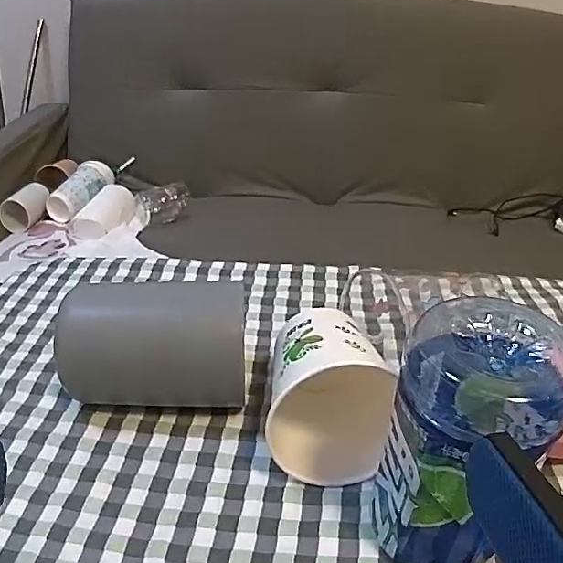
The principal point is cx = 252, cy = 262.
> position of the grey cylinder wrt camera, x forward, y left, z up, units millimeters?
(281, 35, -35)
